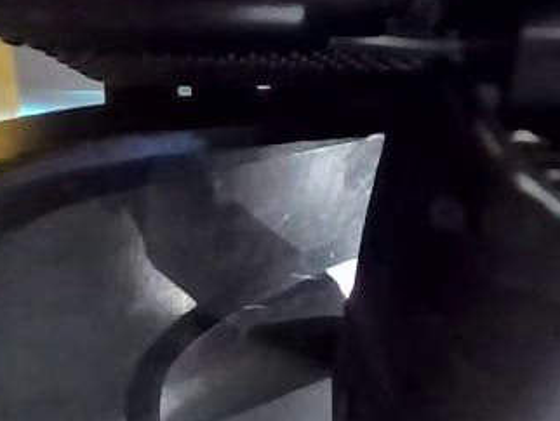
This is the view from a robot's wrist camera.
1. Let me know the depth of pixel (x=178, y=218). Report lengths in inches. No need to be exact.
About 4 inches
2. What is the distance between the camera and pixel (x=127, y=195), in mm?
About 89 millimetres
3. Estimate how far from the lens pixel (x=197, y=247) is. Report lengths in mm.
About 100 millimetres
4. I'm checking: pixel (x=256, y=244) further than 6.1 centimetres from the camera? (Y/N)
Y
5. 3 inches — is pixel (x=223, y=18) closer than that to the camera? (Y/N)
Y
